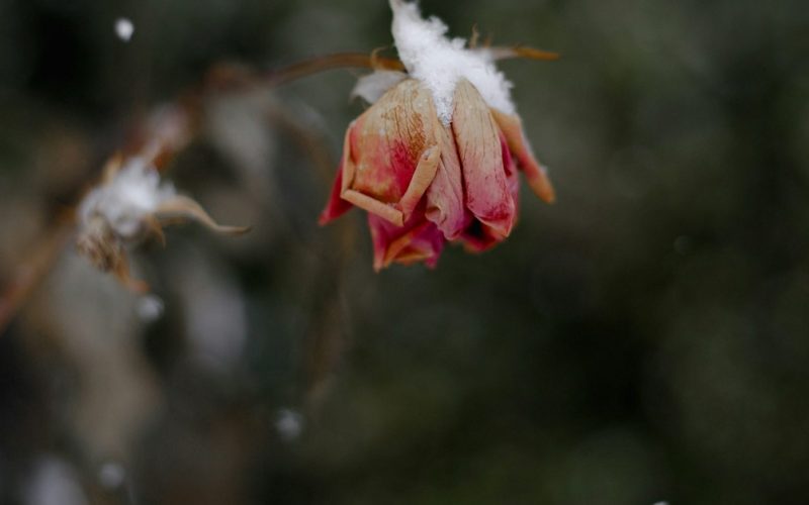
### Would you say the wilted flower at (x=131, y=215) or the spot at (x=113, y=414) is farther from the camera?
the spot at (x=113, y=414)

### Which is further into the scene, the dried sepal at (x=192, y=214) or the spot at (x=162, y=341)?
the spot at (x=162, y=341)

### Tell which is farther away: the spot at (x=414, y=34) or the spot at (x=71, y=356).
the spot at (x=71, y=356)

